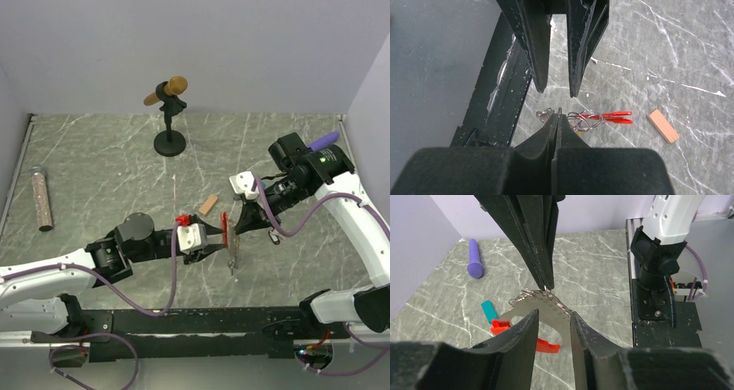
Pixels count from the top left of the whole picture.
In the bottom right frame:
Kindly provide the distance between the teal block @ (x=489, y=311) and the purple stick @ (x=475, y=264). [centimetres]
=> 18.6
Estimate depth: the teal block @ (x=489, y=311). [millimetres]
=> 470
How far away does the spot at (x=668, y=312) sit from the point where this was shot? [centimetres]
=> 35.8
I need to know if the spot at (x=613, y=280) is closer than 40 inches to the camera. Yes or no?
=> Yes
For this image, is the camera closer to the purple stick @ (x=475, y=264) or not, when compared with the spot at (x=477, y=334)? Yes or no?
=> No
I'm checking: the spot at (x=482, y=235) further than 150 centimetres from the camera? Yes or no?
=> No
